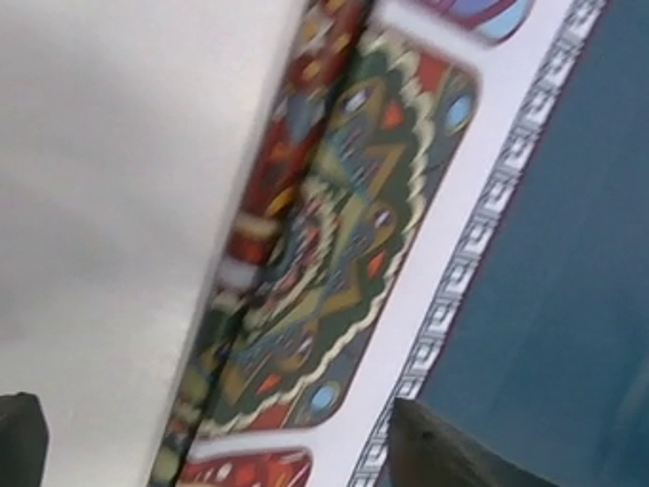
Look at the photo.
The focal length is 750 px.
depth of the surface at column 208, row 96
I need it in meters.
about 0.159 m
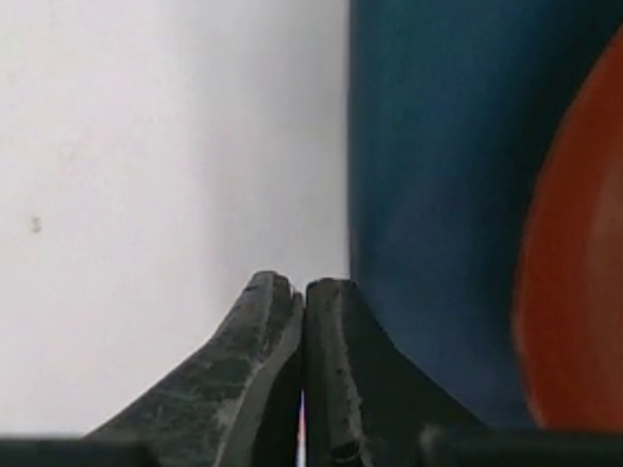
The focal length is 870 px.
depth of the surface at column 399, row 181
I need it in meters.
about 0.152 m
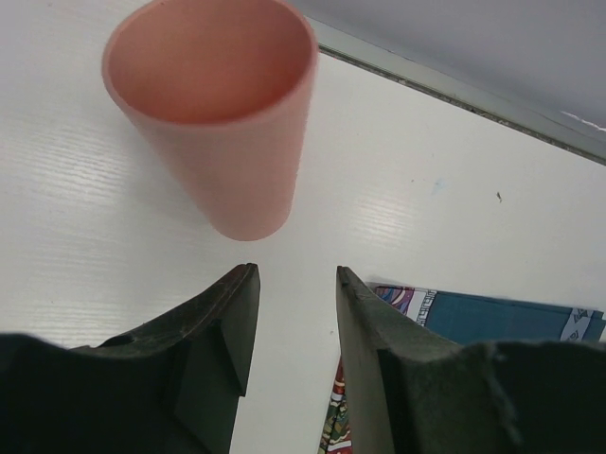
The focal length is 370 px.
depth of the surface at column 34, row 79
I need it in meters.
about 0.221 m
